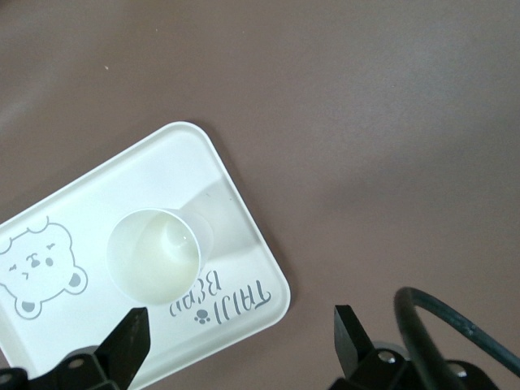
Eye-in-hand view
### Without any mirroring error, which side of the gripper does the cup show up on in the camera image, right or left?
left

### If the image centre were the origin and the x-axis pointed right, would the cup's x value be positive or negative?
negative

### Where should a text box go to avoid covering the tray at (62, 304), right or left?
right

